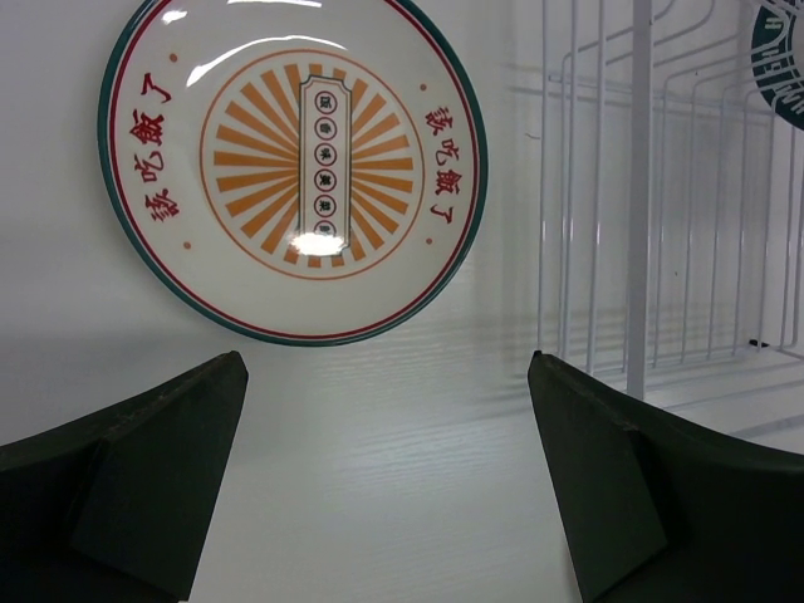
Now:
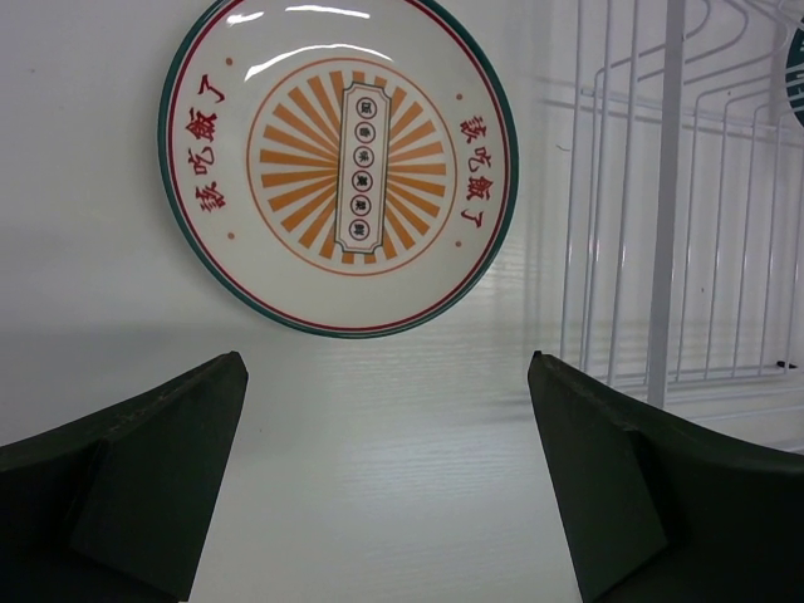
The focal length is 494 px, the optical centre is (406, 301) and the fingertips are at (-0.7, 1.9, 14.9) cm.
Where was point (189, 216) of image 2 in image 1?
[138, 226]
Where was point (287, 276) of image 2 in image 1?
[250, 285]
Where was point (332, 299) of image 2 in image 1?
[299, 306]
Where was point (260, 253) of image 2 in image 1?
[220, 262]
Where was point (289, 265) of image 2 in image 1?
[252, 273]
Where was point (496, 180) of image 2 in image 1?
[465, 173]
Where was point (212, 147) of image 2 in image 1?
[161, 152]
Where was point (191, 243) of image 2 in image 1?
[142, 254]
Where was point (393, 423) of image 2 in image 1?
[372, 429]
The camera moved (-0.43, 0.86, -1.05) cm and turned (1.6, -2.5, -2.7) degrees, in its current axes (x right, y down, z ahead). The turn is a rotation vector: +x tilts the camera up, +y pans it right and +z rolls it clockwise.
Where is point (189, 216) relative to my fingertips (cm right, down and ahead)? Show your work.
Match in image 1: (138, 226)
Lens distortion: small
Without the rotation = (138, 226) rotated by (-1.6, 2.5, 2.7) degrees = (170, 230)
Shift in x = 170 - 189 = -19 px
Pixels from centre = 170 - 406 = -236 px
Depth = (focal length · move right - pixels from centre · move ahead) / shift = (494 · (-0.43) - (-236) · (-1.05)) / (-19) = (-212.42 - 247.8) / (-19) = -460.22 / (-19) = 24.2 cm
Right of the camera = (x - centre x) · depth / focal length = (189 - 406) · 24.2 / 494 = -10.6 cm
Down from the camera = (y - centre y) · depth / focal length = (216 - 301) · 24.2 / 494 = -4.2 cm
Offset = (right, down, depth) - fingertips = (-10.6, -4.2, 24.2) - (-0.7, 1.9, 14.9) = (-9.9, -6.1, 9.3) cm
Between the fingers? no
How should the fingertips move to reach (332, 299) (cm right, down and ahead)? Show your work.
Match in image 1: (299, 306)
Lens distortion: small
Without the rotation = (299, 306) rotated by (-1.6, 2.5, 2.7) degrees = (321, 315)
Shift in y = 315 - 299 = 16 px
Pixels from centre = 315 - 301 = 14 px
Depth = (focal length · move down - pixels from centre · move ahead) / shift = (494 · 0.86 - 14 · (-1.05)) / 16 = (424.84 - (-14.7)) / 16 = 439.54 / 16 = 27.5 cm
Right of the camera = (x - centre x) · depth / focal length = (332 - 406) · 27.5 / 494 = -4.1 cm
Down from the camera = (y - centre y) · depth / focal length = (299 - 301) · 27.5 / 494 = -0.1 cm
Offset = (right, down, depth) - fingertips = (-4.1, -0.1, 27.5) - (-0.7, 1.9, 14.9) = (-3.4, -2.0, 12.6) cm
Between the fingers? no
